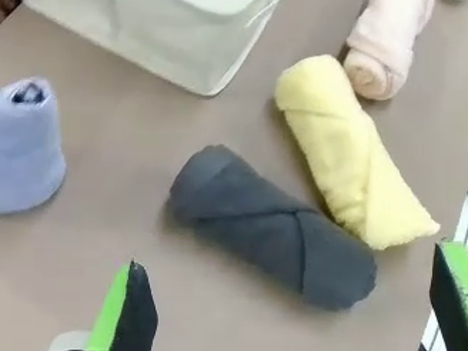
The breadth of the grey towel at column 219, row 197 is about sixty-nine millimetres.
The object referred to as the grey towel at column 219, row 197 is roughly two hundred eight millimetres long.
